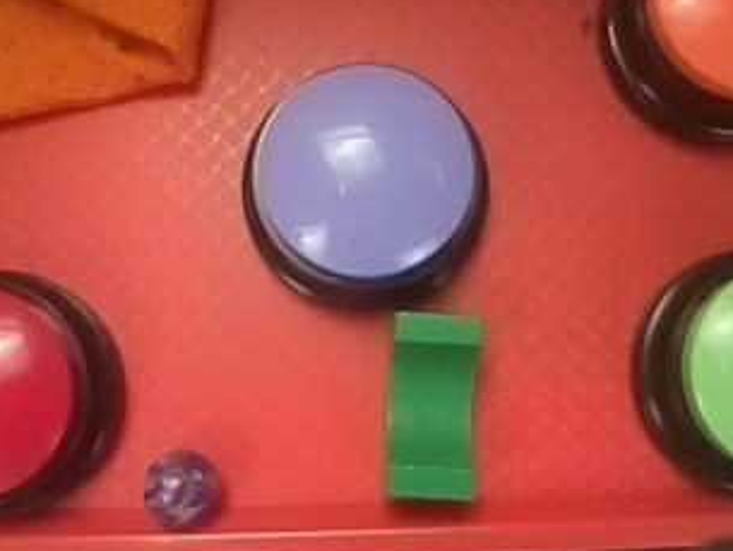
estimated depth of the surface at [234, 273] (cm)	28.9
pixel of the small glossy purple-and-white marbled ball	[179, 489]
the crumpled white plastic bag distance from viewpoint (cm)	Not in frame
